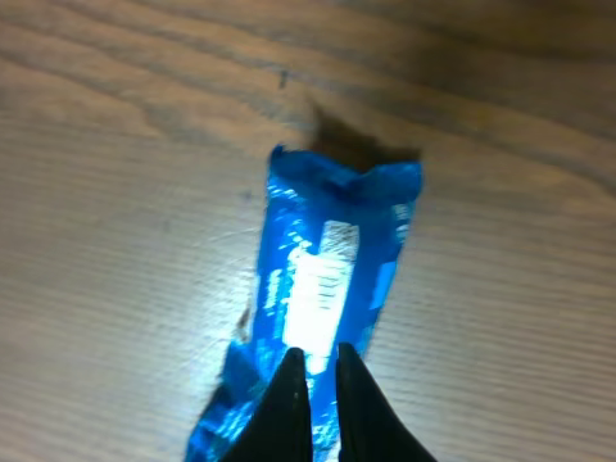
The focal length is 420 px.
Operator: Can you tell me which is farther away, the spot at (95, 426) or the spot at (569, 272)?
Robot: The spot at (95, 426).
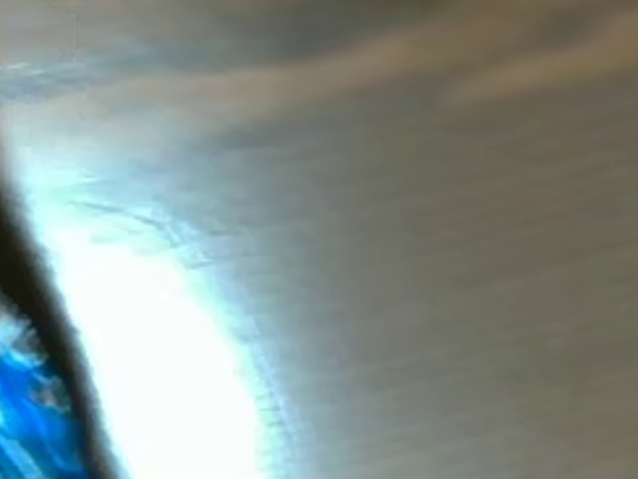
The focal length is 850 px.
Operator: Can you tell me which is farther away, the spot at (550, 461) or the spot at (503, 17)?
Robot: The spot at (550, 461).
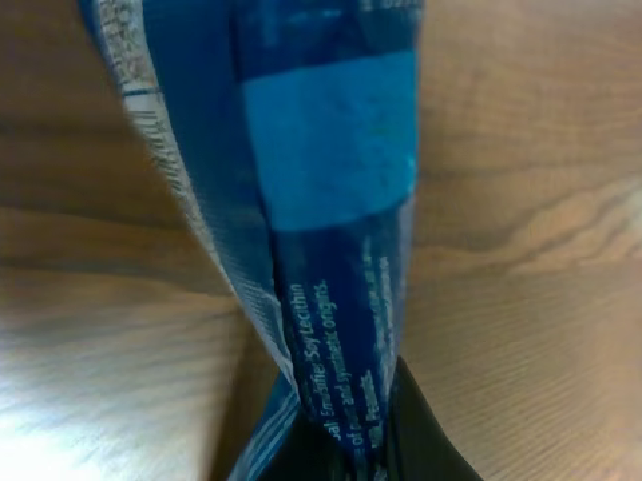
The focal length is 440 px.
Operator: Can you tell me which is farther away, the spot at (609, 237) or the spot at (516, 305)?
Robot: The spot at (609, 237).
